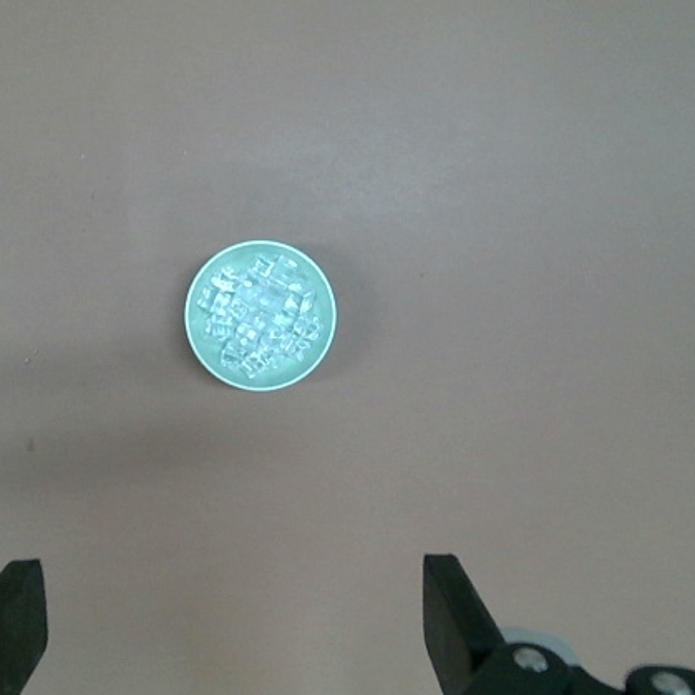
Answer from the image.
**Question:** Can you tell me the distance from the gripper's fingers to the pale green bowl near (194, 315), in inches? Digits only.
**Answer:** 17.1

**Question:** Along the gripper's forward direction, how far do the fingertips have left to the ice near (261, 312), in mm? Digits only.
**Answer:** 439

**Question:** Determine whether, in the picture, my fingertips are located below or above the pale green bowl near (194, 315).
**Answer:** below

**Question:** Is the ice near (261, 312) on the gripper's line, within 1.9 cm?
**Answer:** nope

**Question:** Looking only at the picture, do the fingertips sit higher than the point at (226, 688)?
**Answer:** yep

